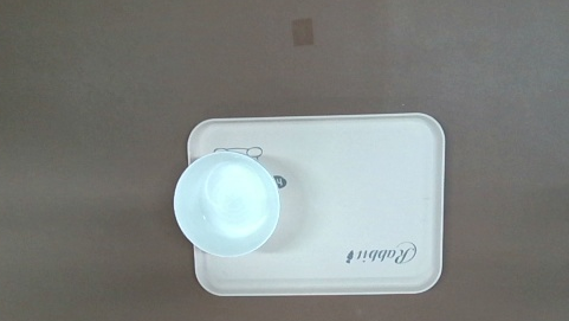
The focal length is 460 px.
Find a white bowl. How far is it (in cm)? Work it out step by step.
Pixel: (226, 193)
Opposite edges: (174, 204), (279, 204)
Size in pixels = 279 - 174 = 105 px
Real size ≈ 11.8 cm
Depth = focal length · real size / size in pixels = 460 · 11.8 / 105 = 51.7 cm
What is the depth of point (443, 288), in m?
0.57
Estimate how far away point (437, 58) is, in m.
0.53
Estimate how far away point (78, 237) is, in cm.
58.1
